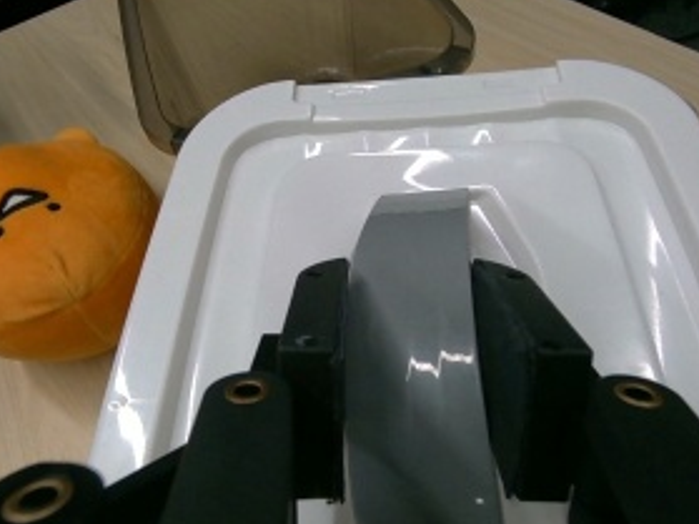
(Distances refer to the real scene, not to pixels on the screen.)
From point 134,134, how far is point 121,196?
0.189m

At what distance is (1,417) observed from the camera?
310 mm

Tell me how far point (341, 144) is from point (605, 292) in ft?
0.314

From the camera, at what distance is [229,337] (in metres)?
0.144

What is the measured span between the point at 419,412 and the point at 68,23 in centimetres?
64.8

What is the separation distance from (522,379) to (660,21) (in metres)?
1.980

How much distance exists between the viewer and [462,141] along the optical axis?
0.178 m

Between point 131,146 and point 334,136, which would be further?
point 131,146

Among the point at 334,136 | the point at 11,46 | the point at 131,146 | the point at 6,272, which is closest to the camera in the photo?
the point at 334,136

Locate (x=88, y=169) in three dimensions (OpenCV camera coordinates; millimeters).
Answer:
(-140, -50, 293)

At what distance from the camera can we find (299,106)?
0.190 metres

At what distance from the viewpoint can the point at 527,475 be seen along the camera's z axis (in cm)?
7.3

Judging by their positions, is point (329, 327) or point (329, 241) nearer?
point (329, 327)

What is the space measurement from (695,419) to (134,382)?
109mm

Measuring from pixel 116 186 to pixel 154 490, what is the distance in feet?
0.850

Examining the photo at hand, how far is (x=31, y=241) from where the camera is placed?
0.255 metres

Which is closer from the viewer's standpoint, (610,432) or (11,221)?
(610,432)

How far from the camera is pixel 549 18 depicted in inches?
19.13

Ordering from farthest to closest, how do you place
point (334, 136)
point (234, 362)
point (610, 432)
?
point (334, 136) > point (234, 362) > point (610, 432)

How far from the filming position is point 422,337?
0.279 ft

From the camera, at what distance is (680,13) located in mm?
1661

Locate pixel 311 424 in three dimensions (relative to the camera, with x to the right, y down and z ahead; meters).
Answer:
(-0.005, 0.022, 0.072)

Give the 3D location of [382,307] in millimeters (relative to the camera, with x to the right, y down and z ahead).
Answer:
(5, 7, 89)
